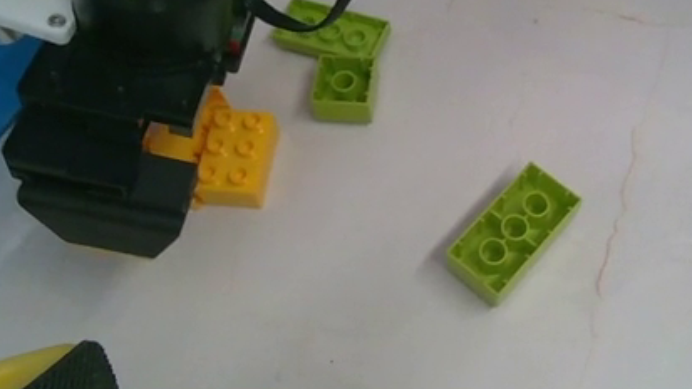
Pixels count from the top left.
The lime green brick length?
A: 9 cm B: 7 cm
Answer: B
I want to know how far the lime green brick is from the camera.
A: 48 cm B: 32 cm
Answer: B
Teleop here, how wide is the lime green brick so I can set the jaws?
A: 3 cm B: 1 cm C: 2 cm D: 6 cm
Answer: A
